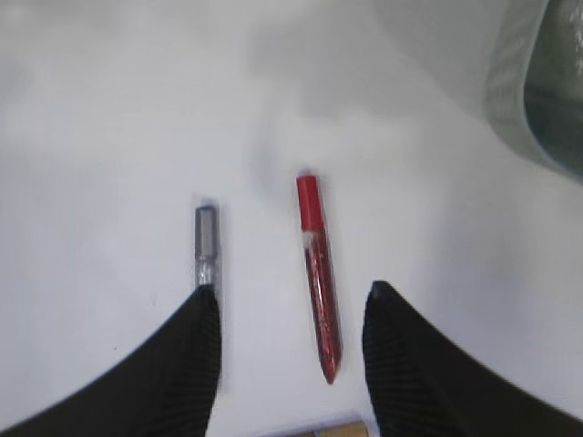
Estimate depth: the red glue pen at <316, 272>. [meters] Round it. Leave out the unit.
0.26
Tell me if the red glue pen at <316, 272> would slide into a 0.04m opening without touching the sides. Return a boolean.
true
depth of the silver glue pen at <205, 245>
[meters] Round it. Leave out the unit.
0.27
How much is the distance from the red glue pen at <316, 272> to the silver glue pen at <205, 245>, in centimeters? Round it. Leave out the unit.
7
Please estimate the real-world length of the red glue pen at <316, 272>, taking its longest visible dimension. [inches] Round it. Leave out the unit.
5
